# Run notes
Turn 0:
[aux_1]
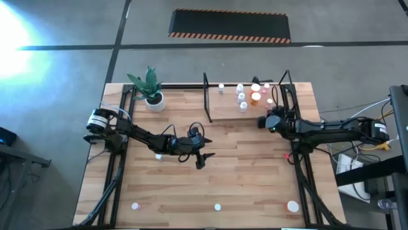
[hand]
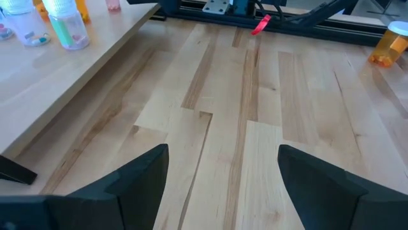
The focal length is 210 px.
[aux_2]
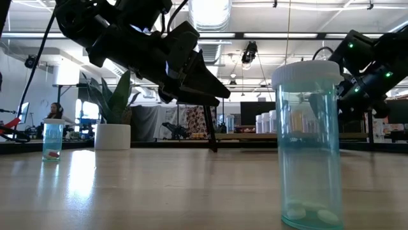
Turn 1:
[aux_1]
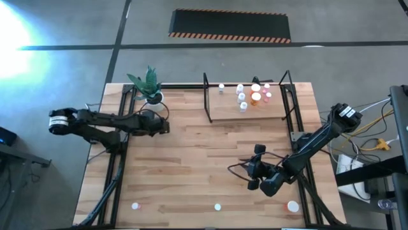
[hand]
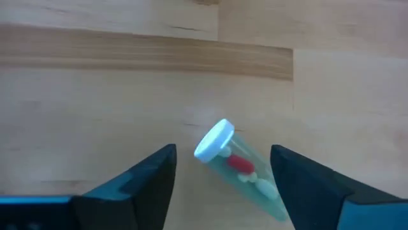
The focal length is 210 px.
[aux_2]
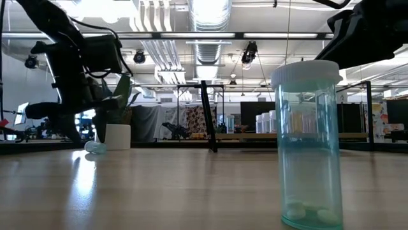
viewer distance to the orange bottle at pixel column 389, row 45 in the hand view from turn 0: 35.2 cm
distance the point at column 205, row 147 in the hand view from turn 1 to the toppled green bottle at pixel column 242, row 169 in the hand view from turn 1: 3.0 cm
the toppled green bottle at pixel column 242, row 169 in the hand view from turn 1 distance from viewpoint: 12.5 cm
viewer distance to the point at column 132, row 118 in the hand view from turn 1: 12.1 cm
